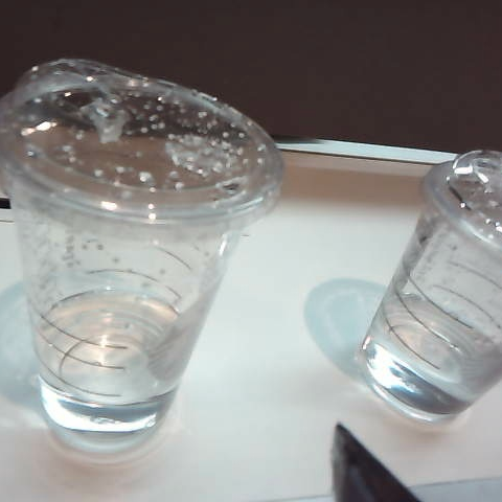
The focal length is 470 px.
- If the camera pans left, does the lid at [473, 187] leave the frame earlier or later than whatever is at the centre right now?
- earlier
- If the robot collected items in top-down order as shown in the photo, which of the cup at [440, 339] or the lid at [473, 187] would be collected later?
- the cup
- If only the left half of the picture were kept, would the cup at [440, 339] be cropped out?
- yes
